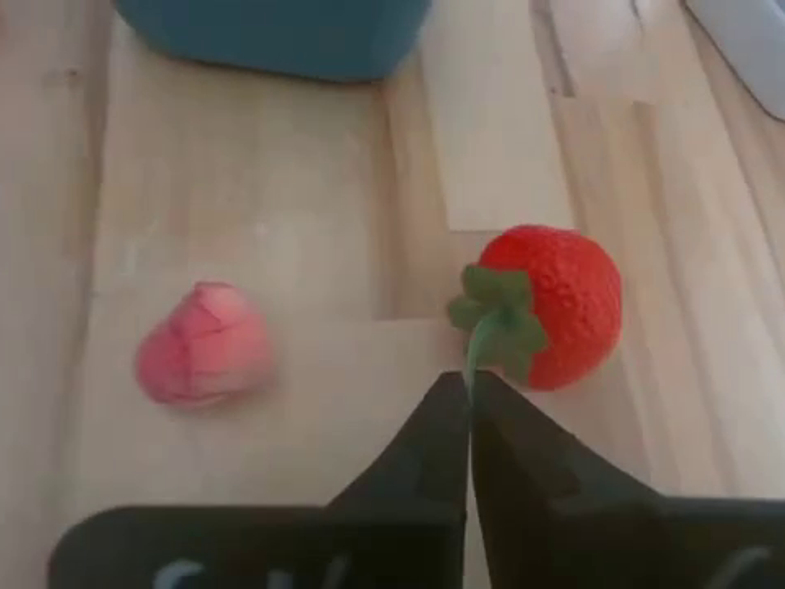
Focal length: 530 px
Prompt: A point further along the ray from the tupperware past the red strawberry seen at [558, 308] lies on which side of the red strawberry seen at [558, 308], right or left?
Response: right

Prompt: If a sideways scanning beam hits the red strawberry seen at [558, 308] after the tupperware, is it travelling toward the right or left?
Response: right

